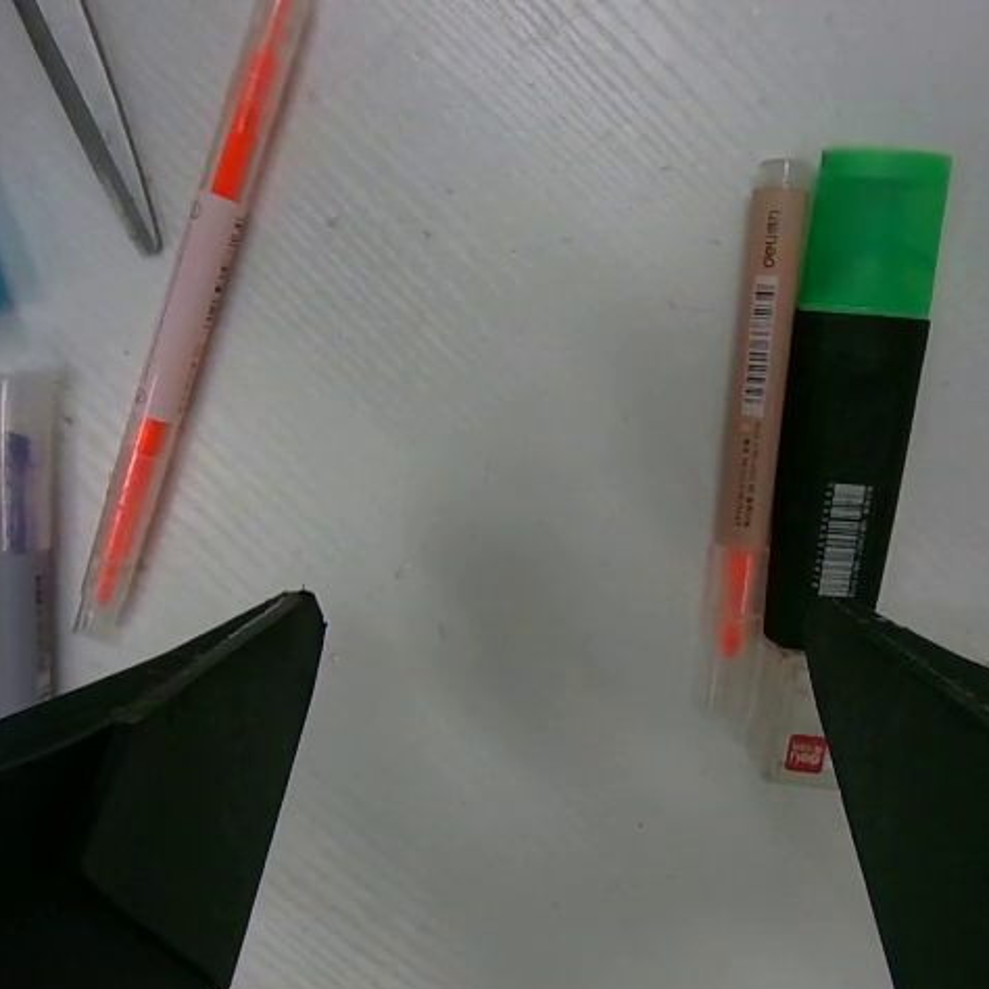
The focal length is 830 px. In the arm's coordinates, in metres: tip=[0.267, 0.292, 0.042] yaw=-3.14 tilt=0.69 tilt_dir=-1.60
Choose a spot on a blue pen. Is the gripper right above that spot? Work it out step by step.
Blue pen: pixel (15, 405)
Where the gripper would land: (557, 561)
Gap right in the picture: about -0.117 m
Gap up in the picture: about 0.036 m
Picture right, in the arm's axes = (cos(yaw), sin(yaw)) = (cos(-3.14), sin(-3.14)) = (-1.000, -0.002)
Picture up, in the arm's axes = (-sin(yaw), cos(yaw)) = (0.002, -1.000)
Move = gap right * picture right + gap up * picture up = -0.117 * (-1.000, -0.002) + 0.036 * (0.002, -1.000) = (0.117, -0.036) m
New position = tip + move = (0.267, 0.292) + (0.117, -0.036) = (0.384, 0.256) m
Length of the move = sqrt(0.117^2 + (-0.036)^2) = 0.122 m
Lined up (within 0.02 m)? 0.122 >= 0.02, so no
